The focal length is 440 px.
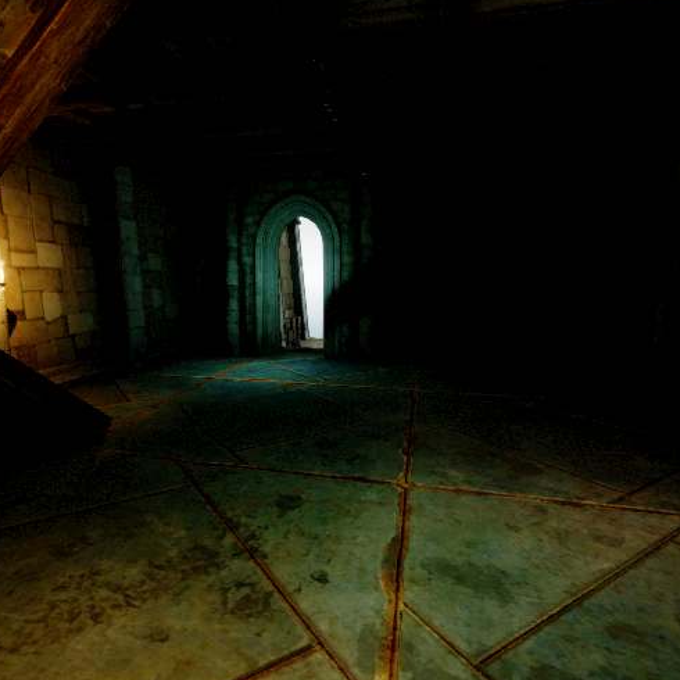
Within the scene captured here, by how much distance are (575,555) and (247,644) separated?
8.53ft

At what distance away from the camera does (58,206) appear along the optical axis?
8578 mm

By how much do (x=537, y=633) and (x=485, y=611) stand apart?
314 mm

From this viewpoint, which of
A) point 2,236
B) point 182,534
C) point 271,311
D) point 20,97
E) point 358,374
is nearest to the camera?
point 20,97

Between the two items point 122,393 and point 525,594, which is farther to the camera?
point 122,393

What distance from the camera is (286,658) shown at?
265cm

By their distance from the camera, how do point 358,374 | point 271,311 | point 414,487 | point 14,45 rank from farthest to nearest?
1. point 271,311
2. point 358,374
3. point 414,487
4. point 14,45

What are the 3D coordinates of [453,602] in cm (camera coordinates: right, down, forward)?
(75, 176, 315)

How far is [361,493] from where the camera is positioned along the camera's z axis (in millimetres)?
4622

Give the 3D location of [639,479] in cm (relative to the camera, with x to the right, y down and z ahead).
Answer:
(323, 150, 513)

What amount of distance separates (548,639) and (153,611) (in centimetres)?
249

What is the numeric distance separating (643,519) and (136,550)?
4.43 m

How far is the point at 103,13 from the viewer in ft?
9.10

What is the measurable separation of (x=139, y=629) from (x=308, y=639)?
3.46ft

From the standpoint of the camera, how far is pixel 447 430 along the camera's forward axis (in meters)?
6.54

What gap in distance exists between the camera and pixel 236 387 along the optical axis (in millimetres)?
8751

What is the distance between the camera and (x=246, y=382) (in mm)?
9254

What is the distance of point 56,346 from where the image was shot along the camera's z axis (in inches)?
333

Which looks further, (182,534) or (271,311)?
(271,311)

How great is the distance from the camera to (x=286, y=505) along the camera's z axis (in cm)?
433

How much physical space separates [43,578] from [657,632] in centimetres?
412

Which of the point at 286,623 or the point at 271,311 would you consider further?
the point at 271,311

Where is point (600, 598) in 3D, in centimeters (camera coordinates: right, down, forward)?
(176, 176, 325)
